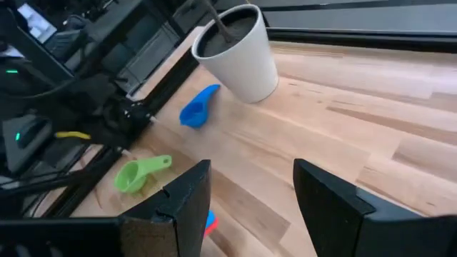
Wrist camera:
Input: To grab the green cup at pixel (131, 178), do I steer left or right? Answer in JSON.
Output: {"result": "left"}
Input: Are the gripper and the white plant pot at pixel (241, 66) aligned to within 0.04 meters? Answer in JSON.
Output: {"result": true}
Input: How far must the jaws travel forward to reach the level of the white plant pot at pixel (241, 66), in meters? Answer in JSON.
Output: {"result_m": 0.292}
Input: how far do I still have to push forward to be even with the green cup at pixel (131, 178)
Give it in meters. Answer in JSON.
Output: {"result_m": 0.318}
